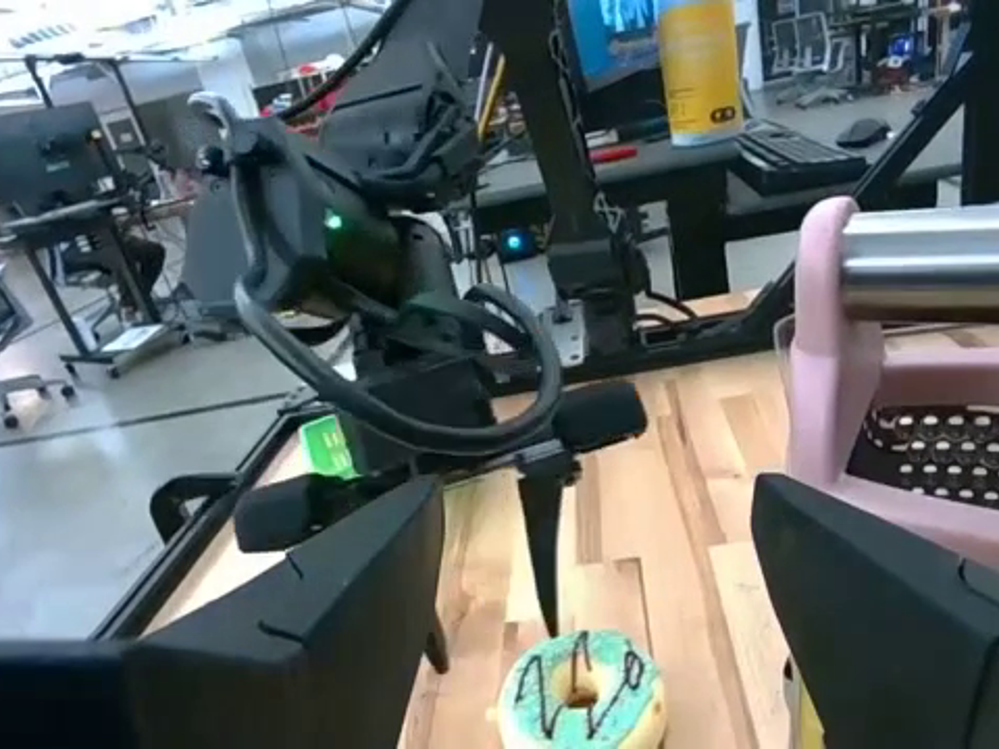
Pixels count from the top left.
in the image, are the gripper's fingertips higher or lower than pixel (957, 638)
Higher
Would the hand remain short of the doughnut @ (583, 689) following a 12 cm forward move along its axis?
Yes
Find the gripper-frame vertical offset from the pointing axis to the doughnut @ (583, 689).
20.6 cm down
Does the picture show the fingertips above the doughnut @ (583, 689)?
Yes
